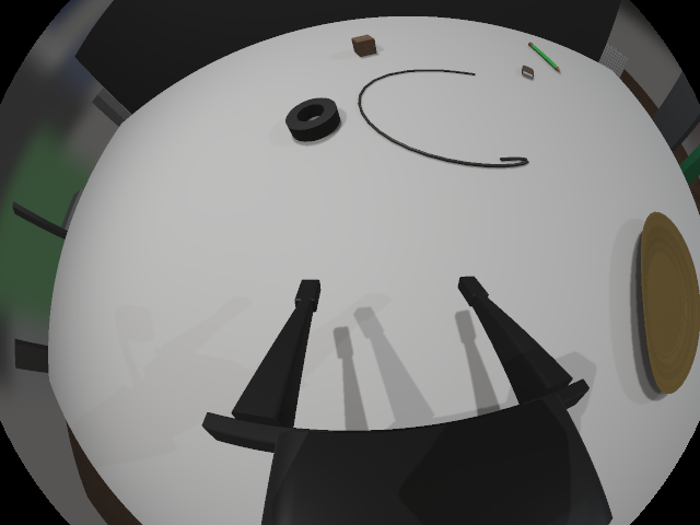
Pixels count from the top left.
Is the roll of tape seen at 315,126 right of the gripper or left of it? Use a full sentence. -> To grasp the roll of tape seen at 315,126, the jaws have to slide left.
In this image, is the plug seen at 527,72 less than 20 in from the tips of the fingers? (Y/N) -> Y
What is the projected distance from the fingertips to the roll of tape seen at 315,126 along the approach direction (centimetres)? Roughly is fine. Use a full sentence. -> Only counting the approach direction, the roll of tape seen at 315,126 is forward of the fingertip plane by 14 cm.
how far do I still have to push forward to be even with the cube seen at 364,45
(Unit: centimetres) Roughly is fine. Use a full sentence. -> The fingertips would come level with the cube seen at 364,45 after a forward move of 28 cm.
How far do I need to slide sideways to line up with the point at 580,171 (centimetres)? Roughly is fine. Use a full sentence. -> The off-center distance of the point at 580,171 from the gripper centerline is 23 cm right.
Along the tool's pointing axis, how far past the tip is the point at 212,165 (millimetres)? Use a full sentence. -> For the fingertips to be even with the point at 212,165, the arm must advance 178 mm.
